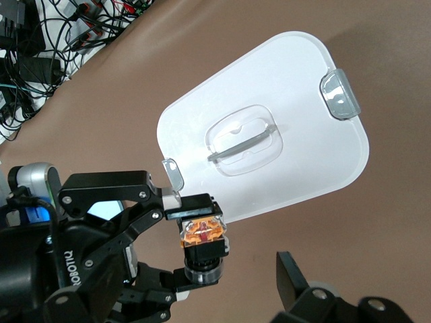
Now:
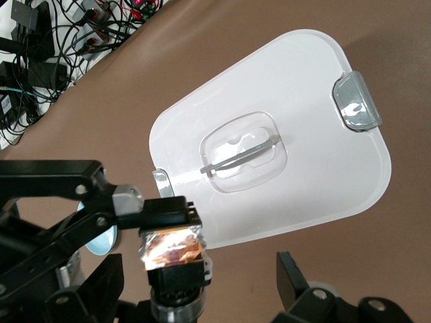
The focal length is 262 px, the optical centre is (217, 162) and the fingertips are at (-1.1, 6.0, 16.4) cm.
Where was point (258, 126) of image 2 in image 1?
[257, 117]
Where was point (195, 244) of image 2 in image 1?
[218, 228]
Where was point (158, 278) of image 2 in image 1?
[191, 252]
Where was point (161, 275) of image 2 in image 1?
[195, 250]
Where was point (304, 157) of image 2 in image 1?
[297, 143]
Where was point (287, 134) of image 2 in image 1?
[282, 123]
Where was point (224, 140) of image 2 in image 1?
[227, 130]
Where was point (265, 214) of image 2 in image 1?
[264, 192]
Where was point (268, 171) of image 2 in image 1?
[267, 156]
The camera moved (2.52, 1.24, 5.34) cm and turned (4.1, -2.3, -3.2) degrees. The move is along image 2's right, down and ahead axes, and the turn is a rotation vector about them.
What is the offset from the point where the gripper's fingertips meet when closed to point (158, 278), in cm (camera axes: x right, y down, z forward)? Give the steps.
Match in image 1: (191, 252)
Lens distortion: small
Corrected for the turn = (191, 252) rotated by (-4.1, 2.3, 3.2) degrees = (195, 272)
Shift in x = 195 - 158 = 37 px
Pixels from centre = 195 - 217 = -22 px
Depth = (focal length * move right - pixels from centre * move ahead) / shift = (262 * 2.52 - (-22) * 5.34) / 37 = (660.24 - (-117.48)) / 37 = 777.72 / 37 = 21.0 cm
Right of the camera = (x - centre x) * depth / focal length = (158 - 217) * 21.0 / 262 = -4.7 cm
Down from the camera = (y - centre y) * depth / focal length = (278 - 162) * 21.0 / 262 = 9.3 cm
From the fingertips = (right, down, depth) - fingertips = (-4.7, 9.3, 21.0) - (-1.1, 6.0, 16.4) = (-3.6, 3.3, 4.6) cm
Between the fingers? no
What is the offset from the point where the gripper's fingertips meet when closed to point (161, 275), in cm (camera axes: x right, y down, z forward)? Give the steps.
Match in image 1: (195, 250)
Lens distortion: small
Corrected for the turn = (195, 250) rotated by (-4.1, 2.3, 3.2) degrees = (200, 270)
Shift in x = 200 - 161 = 39 px
Pixels from centre = 200 - 217 = -17 px
Depth = (focal length * move right - pixels from centre * move ahead) / shift = (262 * 2.52 - (-17) * 5.34) / 39 = (660.24 - (-90.78)) / 39 = 751.02 / 39 = 19.3 cm
Right of the camera = (x - centre x) * depth / focal length = (161 - 217) * 19.3 / 262 = -4.1 cm
Down from the camera = (y - centre y) * depth / focal length = (275 - 162) * 19.3 / 262 = 8.3 cm
From the fingertips = (right, down, depth) - fingertips = (-4.1, 8.3, 19.3) - (-1.1, 6.0, 16.4) = (-3.0, 2.3, 2.9) cm
Between the fingers? no
